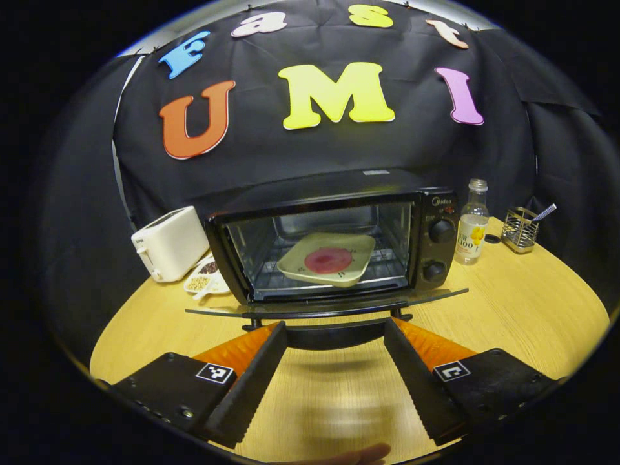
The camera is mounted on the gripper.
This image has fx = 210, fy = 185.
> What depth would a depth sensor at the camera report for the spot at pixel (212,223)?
244 mm
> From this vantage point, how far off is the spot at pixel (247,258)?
309 mm
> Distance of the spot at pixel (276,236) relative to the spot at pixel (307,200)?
274 mm
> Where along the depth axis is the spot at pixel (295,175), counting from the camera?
576 mm
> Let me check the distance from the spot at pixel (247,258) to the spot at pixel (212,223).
90 mm
